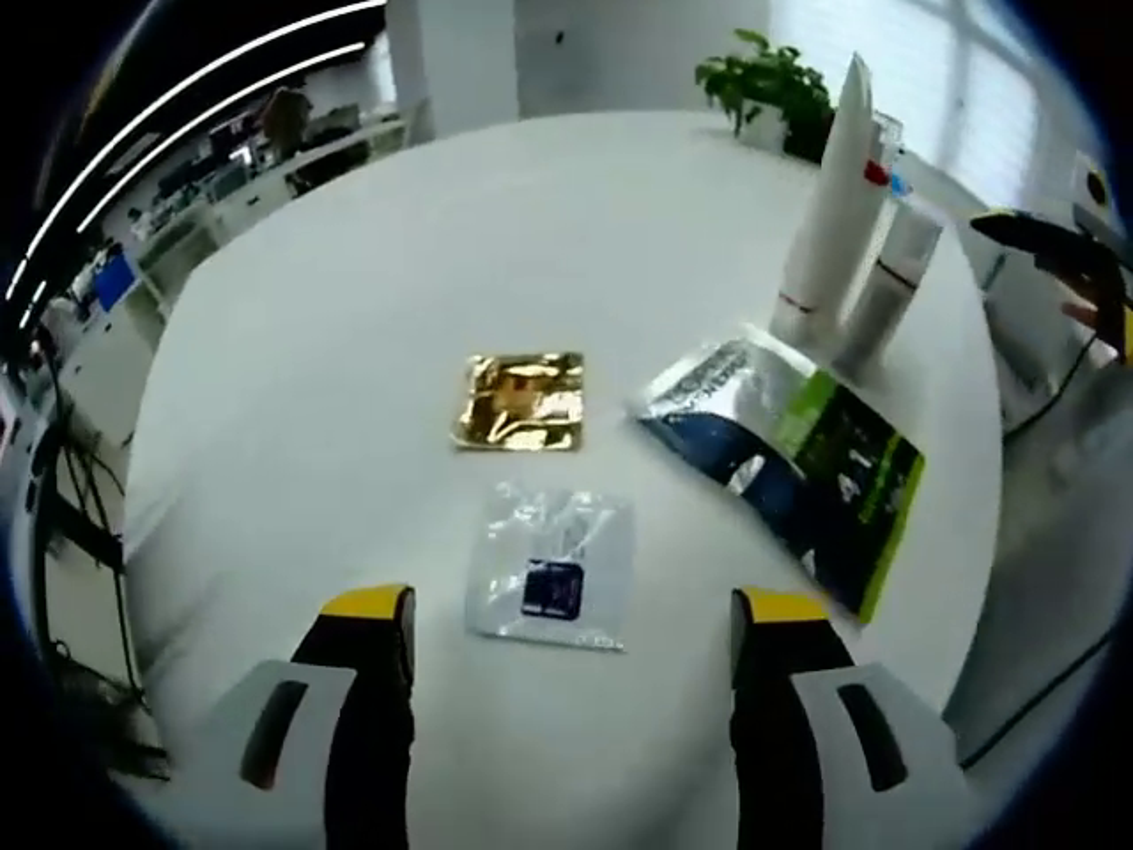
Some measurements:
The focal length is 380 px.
Q: Do you know how wide the gold foil sachet is (centimetres)? Reply in plain English.
A: I'd say 6.0 cm.
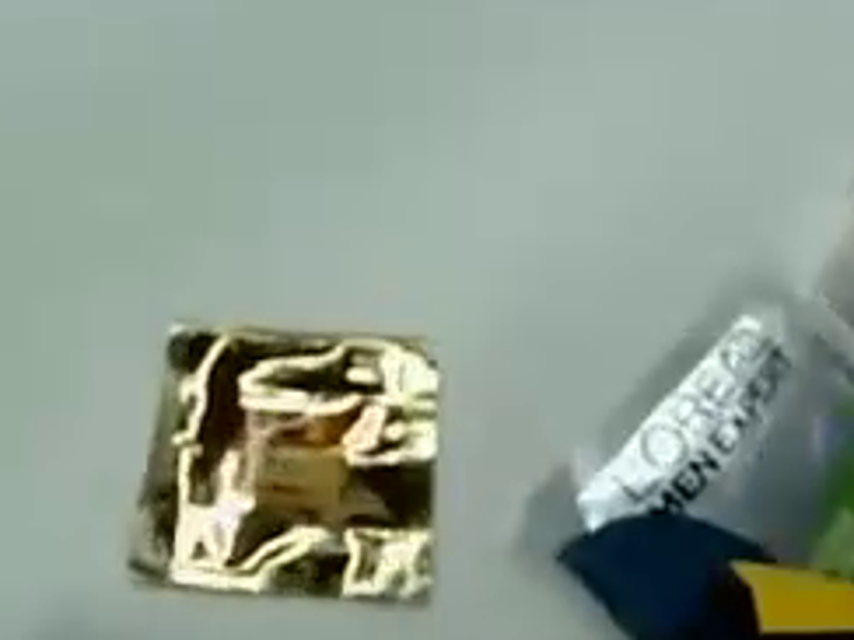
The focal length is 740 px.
Q: Do you know how wide the gold foil packet is (centimetres)? Reply in plain English.
A: I'd say 6.4 cm.
